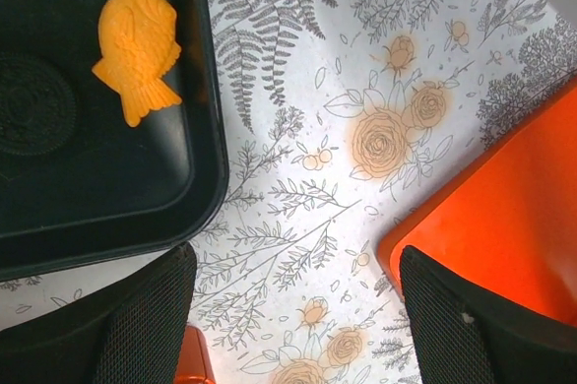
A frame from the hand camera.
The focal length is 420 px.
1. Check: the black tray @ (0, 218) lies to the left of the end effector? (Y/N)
Y
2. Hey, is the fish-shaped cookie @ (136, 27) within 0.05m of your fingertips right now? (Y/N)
N
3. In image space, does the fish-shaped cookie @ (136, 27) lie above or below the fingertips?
above
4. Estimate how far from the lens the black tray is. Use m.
0.203m
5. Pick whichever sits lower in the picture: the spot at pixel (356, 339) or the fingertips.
the spot at pixel (356, 339)
